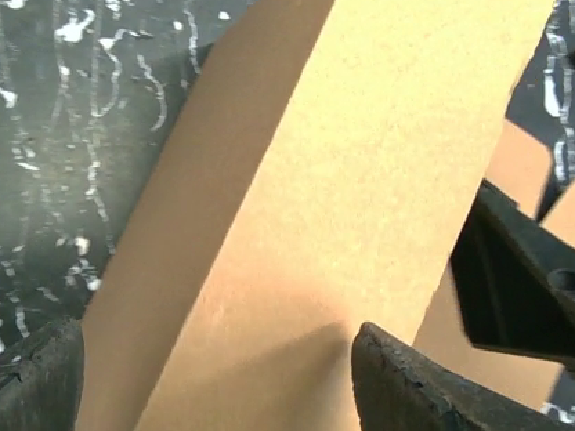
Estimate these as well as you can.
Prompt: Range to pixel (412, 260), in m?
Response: The depth is 0.16m.

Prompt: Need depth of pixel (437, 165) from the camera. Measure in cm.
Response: Roughly 16cm from the viewpoint.

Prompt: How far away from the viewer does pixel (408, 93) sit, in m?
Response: Its depth is about 0.16m.

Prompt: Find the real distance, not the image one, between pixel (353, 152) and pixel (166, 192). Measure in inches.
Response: It comes to 4in.

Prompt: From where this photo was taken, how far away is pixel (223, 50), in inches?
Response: 11in, roughly.

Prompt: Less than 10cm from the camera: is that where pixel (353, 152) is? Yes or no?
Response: no

